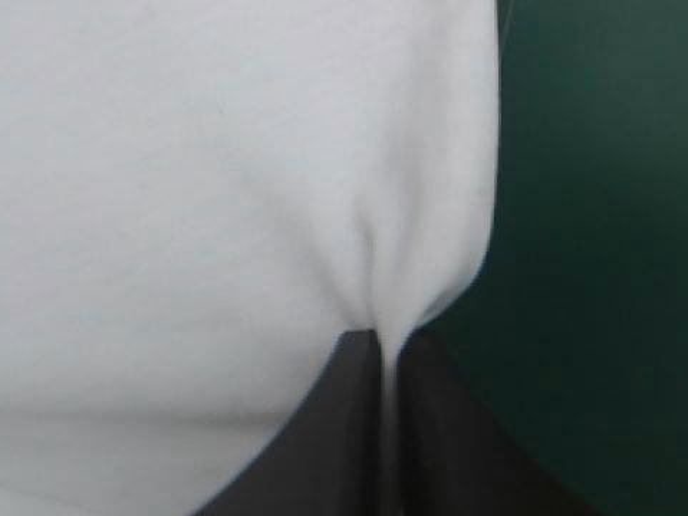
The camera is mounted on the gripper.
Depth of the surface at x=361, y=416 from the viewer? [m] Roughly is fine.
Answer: 0.09 meters
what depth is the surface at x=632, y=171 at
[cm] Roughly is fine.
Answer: 15 centimeters
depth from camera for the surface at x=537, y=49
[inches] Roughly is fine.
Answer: 6 inches
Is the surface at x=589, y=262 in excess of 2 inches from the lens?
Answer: Yes
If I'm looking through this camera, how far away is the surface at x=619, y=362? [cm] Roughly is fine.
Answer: 16 centimeters
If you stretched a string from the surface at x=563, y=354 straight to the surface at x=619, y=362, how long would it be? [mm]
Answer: 12 millimeters
